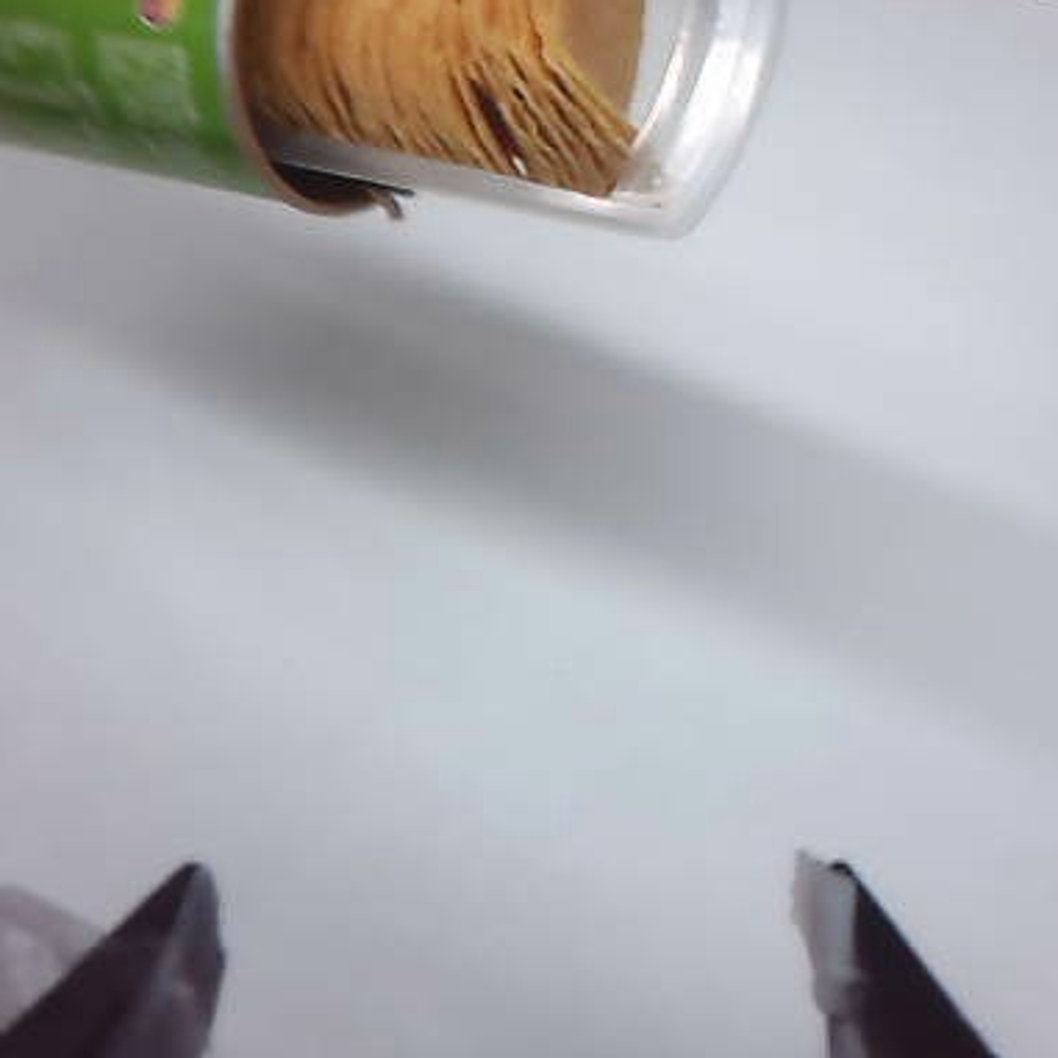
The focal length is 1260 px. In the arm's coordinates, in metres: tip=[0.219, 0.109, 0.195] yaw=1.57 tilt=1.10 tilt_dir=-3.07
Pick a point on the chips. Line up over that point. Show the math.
Chips: pixel (451, 45)
Spot straight below the gripper: below the image
Gap right in the image ~ -0.030 m
Gap up in the image ~ 0.138 m
Image right, in the arm's axes = (cos(yaw), sin(yaw)) = (cos(1.57), sin(1.57)) = (0.001, 1.000)
Image up, in the arm's axes = (-sin(yaw), cos(yaw)) = (-1.000, 0.001)
Move = gap right * image right + gap up * image up = -0.030 * (0.001, 1.000) + 0.138 * (-1.000, 0.001) = (-0.138, -0.030) m
Goal = tip + move = (0.219, 0.109) + (-0.138, -0.030) = (0.081, 0.079) m
Distance to move = sqrt((-0.138)**2 + (-0.030)**2) = 0.141 m
Lined up already (within 0.02 m)? 0.141 >= 0.02, so no
